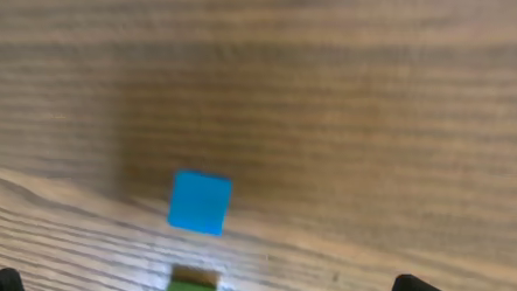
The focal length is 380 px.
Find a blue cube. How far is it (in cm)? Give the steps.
Pixel: (200, 203)
Endpoints: (194, 230), (204, 173)
Apparent size = √((204 - 194)² + (230 - 173)²) = 58 px
True size ≈ 2.8 cm
Depth = focal length × true size / apparent size = 380 × 2.8 / 58 = 18.3 cm
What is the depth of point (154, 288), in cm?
21.0
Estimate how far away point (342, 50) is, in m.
0.207
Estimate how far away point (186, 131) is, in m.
0.212
